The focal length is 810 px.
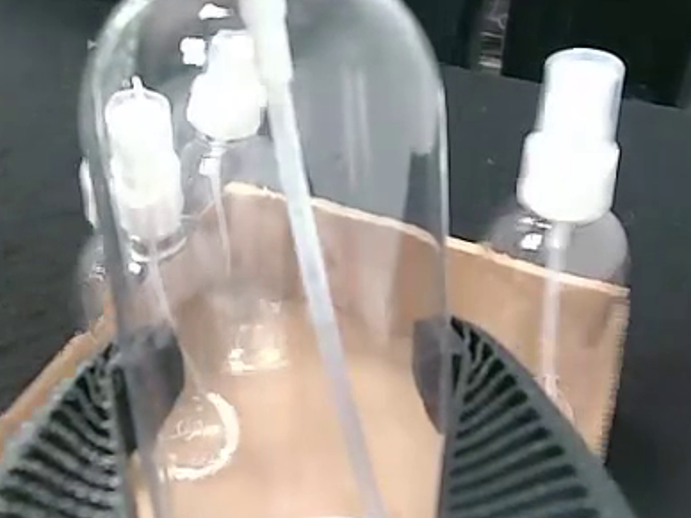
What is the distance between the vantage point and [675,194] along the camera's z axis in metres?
0.38

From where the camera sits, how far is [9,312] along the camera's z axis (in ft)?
1.11

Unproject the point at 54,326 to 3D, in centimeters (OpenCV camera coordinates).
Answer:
(-11.8, 2.7, 33.0)

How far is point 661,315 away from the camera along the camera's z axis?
0.33m

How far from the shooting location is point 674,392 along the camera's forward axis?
30.4 centimetres

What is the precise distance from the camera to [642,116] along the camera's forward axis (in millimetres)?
430

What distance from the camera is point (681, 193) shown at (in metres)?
0.39

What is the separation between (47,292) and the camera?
1.132 ft

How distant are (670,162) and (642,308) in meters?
0.10

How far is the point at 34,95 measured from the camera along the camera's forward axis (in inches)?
17.96

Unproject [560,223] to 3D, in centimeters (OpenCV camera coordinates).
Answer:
(5.8, -1.0, 22.0)

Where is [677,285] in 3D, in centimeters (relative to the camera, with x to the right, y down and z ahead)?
(13.9, 1.1, 34.3)

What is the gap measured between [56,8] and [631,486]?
0.46m

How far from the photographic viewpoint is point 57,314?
1.100ft
